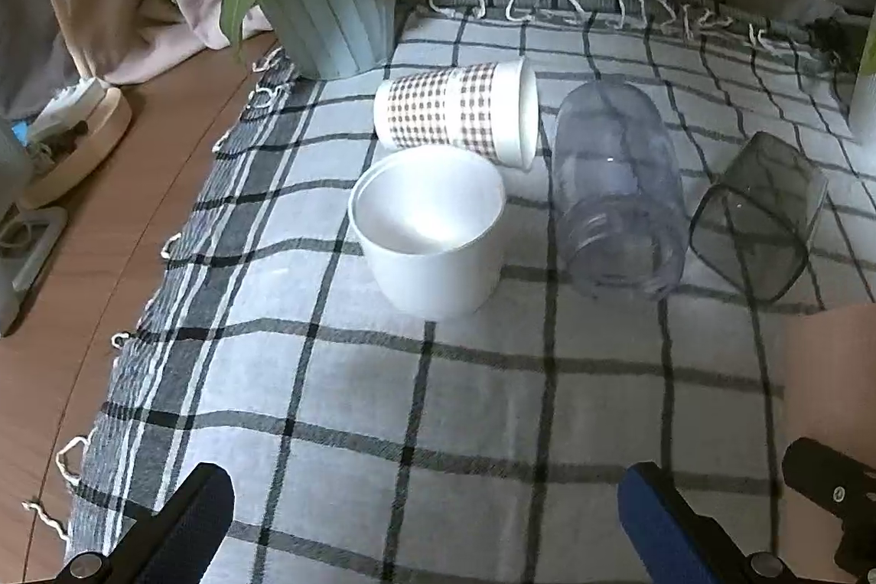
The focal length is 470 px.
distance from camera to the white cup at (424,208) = 213 mm
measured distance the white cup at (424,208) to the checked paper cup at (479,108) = 75 mm
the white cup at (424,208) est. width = 62 mm
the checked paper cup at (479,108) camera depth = 236 mm
